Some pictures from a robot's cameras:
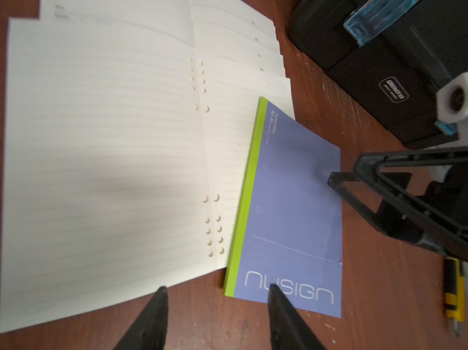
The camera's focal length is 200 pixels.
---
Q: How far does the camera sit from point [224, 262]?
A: That's 187 mm.
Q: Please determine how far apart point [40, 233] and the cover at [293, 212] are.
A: Straight line: 240 mm.
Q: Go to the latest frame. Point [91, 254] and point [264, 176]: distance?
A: Around 179 mm, point to point.
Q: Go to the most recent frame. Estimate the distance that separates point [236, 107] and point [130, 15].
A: ~136 mm
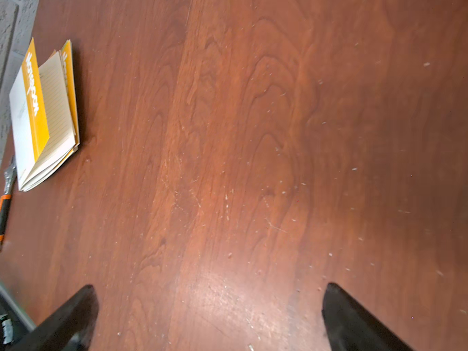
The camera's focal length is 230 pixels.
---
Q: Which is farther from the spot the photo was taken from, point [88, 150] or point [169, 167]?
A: It's point [88, 150].
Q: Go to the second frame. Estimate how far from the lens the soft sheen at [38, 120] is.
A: 333 mm from the camera.
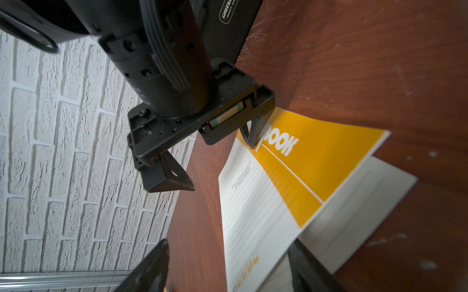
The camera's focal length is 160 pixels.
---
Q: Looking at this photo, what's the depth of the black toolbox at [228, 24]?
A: Depth: 303 mm.
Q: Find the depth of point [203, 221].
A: 331 mm.
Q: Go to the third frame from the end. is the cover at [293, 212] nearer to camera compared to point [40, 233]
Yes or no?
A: No.
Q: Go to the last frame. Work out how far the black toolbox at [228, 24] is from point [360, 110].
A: I get 287 mm.
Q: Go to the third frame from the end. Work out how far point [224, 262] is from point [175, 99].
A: Around 157 mm, point to point.
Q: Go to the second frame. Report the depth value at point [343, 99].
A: I'd estimate 189 mm.
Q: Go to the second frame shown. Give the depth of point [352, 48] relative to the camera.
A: Close to 190 mm.
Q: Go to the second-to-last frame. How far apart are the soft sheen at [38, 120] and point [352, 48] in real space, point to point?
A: ~428 mm
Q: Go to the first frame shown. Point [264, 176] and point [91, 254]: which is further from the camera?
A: My answer is point [264, 176].
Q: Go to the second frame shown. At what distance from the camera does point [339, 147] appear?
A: Around 188 mm.
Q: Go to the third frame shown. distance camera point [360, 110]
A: It's about 109 mm away.
